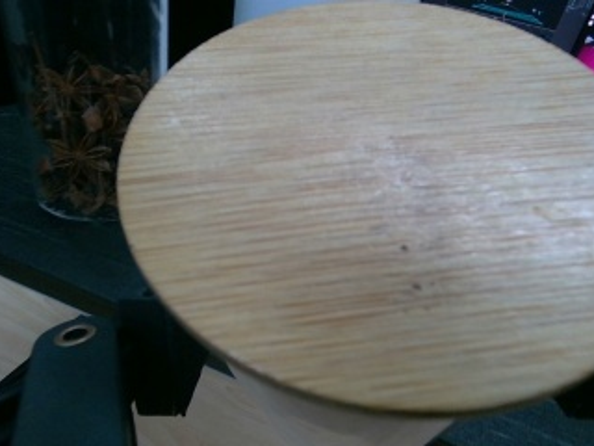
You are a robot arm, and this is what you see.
(1) Camera distance of point x=67, y=136 in millimeters? Return JSON.
Solution: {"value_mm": 178}
(2) Of the two, point x=86, y=203 and point x=574, y=26, which is closest to the camera? Return JSON.
Solution: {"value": "point x=86, y=203"}
(3) In terms of distance from the camera, does point x=531, y=26 exceed point x=242, y=420? Return JSON.
Solution: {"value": true}
(4) delta depth point x=208, y=400 vs point x=151, y=32 in millimeters? Return JSON.
Solution: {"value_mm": 150}
(5) Determine the distance from point x=574, y=26 to point x=151, y=32. Report lengths in millimeters. Return JSON.
Solution: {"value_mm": 1840}
